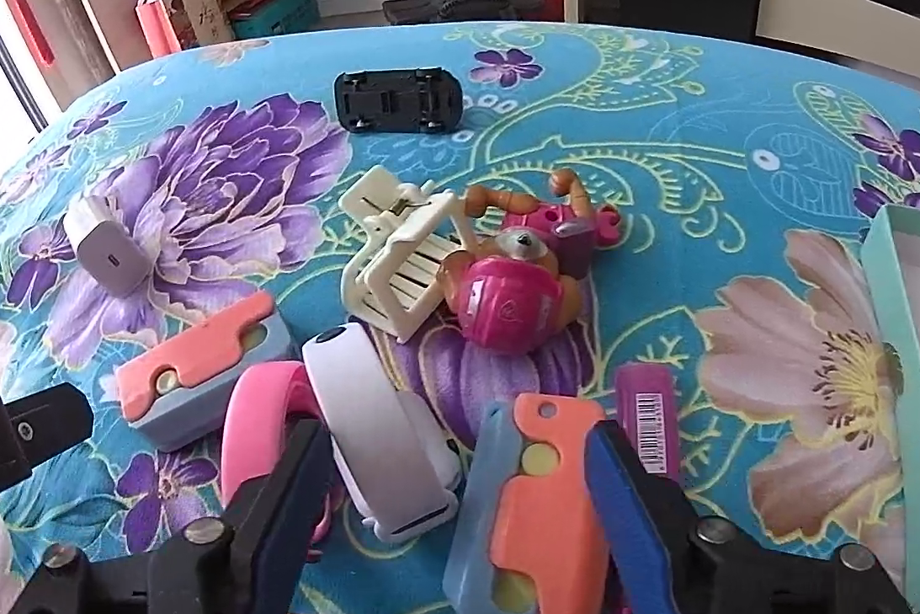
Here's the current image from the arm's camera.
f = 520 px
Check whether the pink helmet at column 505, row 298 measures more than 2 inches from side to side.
No
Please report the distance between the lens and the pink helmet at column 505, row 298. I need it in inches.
6.0 inches
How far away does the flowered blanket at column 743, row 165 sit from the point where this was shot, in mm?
215 millimeters
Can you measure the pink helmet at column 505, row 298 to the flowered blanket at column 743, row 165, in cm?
15.3 centimeters
